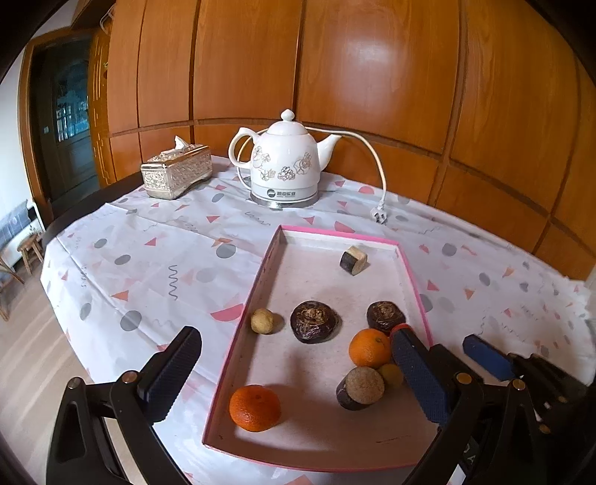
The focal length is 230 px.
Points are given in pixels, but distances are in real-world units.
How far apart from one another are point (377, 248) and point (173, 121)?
79.9cm

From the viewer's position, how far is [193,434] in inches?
5.21

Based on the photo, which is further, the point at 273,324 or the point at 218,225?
the point at 218,225

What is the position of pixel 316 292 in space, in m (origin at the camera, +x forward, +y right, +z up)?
(0.270, 0.024, -0.038)

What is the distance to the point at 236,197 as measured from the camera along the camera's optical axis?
47.2 centimetres

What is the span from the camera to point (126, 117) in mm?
689

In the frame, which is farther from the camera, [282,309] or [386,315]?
[282,309]

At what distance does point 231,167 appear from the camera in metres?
0.612

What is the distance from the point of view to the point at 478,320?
0.824 feet

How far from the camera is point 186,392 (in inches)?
6.35

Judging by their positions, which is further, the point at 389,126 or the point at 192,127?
the point at 192,127

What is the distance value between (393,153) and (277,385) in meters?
0.513

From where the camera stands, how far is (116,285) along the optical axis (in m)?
0.248

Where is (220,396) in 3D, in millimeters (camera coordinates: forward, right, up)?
(147, -58, -104)

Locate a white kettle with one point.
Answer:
[285,164]

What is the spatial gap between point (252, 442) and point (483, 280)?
0.444 meters

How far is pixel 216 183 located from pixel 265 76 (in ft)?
1.048

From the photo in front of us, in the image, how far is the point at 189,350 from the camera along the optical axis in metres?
0.090
